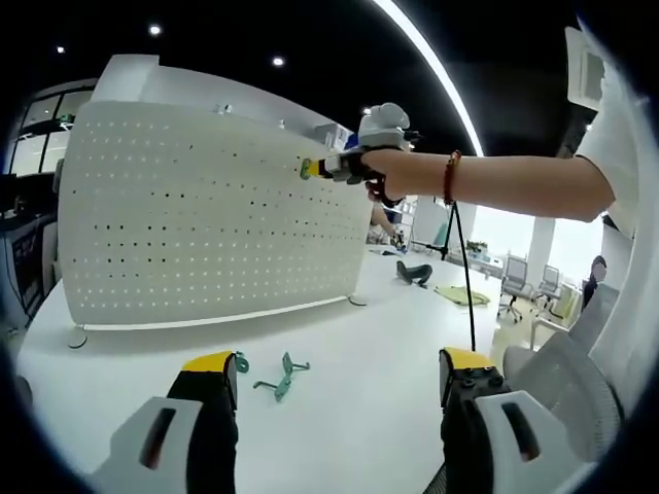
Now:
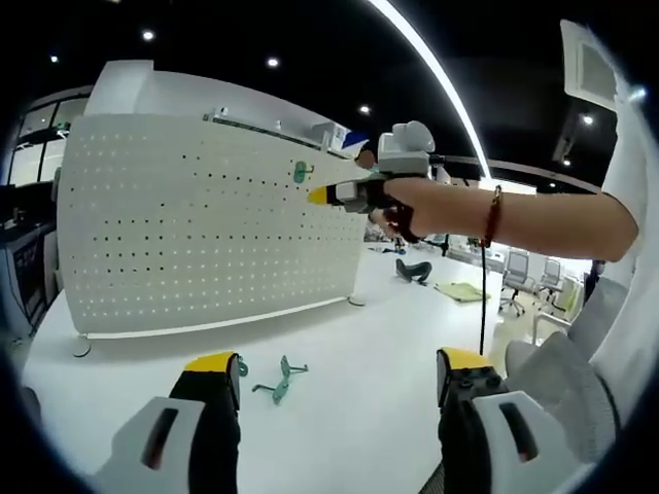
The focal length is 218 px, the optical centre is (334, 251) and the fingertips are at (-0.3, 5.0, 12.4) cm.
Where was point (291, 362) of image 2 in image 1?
[293, 359]
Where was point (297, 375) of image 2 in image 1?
[299, 372]
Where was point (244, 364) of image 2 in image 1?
[245, 360]
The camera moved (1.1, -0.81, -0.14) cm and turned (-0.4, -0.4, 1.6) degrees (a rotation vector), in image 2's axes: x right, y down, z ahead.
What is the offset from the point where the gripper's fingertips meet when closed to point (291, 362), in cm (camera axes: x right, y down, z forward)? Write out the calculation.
In image 1: (293, 359)
Lens distortion: too large to triangulate
Depth by eye ≈ 32.2 cm
Right of the camera ≈ -7.1 cm
Down from the camera ≈ 18.2 cm
From the fingertips = (right, down, depth) − fingertips = (-7.1, 18.2, 32.2) − (-0.3, 5.0, 12.4) = (-6.8, 13.2, 19.8) cm
Is that point where the fingertips would close? no
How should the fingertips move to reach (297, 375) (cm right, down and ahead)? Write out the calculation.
In image 1: (299, 372)
Lens distortion: too large to triangulate
Depth by eye ≈ 29.5 cm
Right of the camera ≈ -5.7 cm
Down from the camera ≈ 19.0 cm
From the fingertips = (right, down, depth) − fingertips = (-5.7, 19.0, 29.5) − (-0.3, 5.0, 12.4) = (-5.4, 14.0, 17.1) cm
Is that point where the fingertips would close? no
